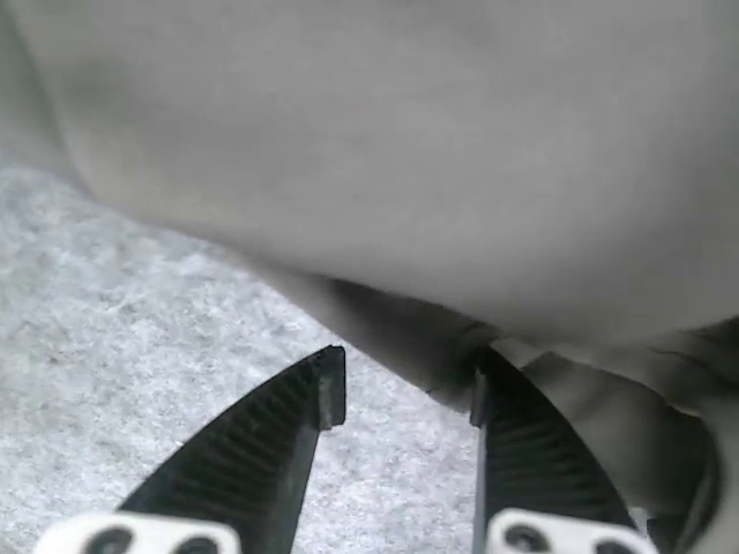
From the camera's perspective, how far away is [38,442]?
0.171 meters

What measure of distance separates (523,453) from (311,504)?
107 millimetres

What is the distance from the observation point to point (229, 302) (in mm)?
130

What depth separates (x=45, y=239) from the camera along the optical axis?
0.125 metres

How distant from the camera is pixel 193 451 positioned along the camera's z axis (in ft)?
0.299

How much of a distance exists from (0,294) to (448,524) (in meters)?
0.150

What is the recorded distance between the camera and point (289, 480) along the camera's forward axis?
91 millimetres

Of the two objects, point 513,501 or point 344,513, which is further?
point 344,513

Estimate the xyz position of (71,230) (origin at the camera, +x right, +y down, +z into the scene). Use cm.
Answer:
(-7.3, -1.1, 12.3)

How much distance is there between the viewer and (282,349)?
13.8cm

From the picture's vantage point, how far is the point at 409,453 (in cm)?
15.6

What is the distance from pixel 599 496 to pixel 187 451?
6.9 centimetres

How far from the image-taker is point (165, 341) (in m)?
0.140

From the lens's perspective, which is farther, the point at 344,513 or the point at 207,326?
the point at 344,513

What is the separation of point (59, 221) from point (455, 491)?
134 millimetres

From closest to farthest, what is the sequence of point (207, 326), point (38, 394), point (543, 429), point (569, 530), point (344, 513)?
point (569, 530), point (543, 429), point (207, 326), point (38, 394), point (344, 513)

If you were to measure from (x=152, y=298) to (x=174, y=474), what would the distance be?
5.8 centimetres

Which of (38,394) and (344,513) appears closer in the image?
(38,394)

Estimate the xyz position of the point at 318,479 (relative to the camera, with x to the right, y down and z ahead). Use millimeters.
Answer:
(-20, 65, 168)

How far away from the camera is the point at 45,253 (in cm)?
12.7

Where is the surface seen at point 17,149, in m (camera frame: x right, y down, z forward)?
(-0.078, -0.027, 0.111)

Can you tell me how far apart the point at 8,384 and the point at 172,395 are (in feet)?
0.168

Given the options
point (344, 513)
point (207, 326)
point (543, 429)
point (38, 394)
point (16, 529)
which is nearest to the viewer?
point (543, 429)
